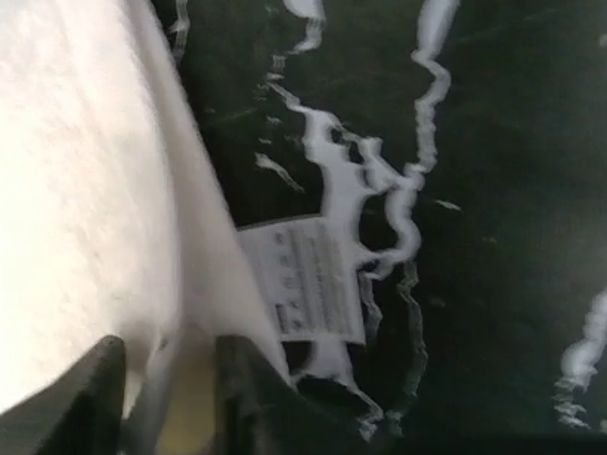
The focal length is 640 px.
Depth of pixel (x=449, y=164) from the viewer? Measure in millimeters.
129mm
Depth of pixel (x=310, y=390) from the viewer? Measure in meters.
0.15m
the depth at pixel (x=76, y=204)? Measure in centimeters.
14cm
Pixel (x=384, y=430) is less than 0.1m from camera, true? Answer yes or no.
no
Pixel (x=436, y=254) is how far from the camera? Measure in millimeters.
136mm
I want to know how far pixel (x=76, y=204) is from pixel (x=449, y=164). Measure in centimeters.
8cm
